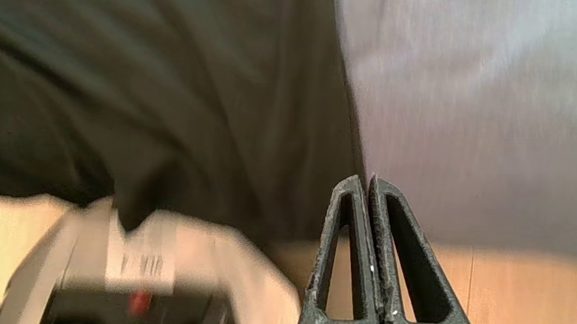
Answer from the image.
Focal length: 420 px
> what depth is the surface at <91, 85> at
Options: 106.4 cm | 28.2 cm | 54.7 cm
28.2 cm
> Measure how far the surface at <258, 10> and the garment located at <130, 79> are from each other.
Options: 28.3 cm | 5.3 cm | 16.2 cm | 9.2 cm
9.2 cm
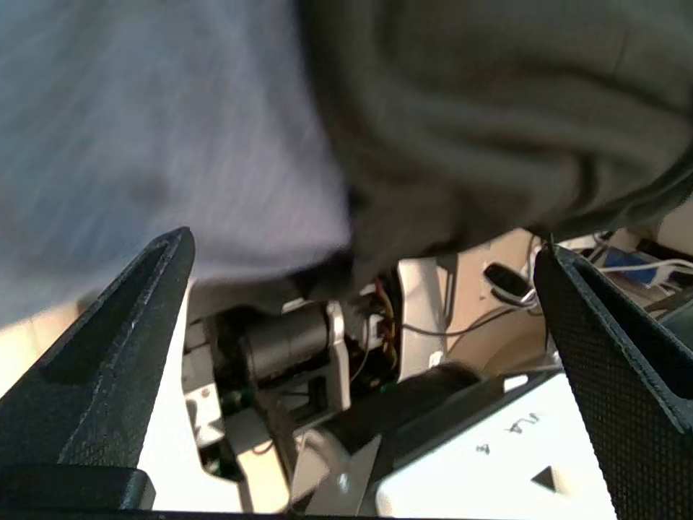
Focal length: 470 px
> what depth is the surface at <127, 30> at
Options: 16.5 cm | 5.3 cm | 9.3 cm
9.3 cm
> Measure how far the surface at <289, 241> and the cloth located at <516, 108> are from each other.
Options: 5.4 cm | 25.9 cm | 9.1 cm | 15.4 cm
9.1 cm
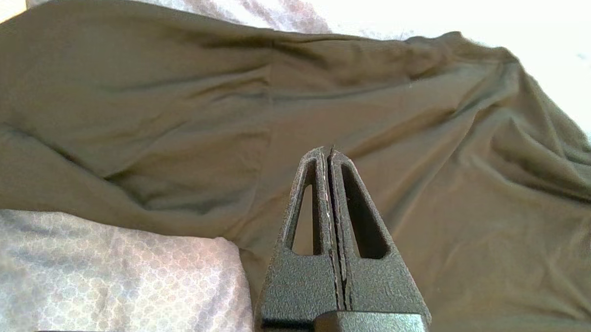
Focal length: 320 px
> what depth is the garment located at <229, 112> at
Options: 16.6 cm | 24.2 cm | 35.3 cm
24.2 cm
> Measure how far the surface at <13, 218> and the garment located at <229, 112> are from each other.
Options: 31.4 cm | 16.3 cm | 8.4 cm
16.3 cm
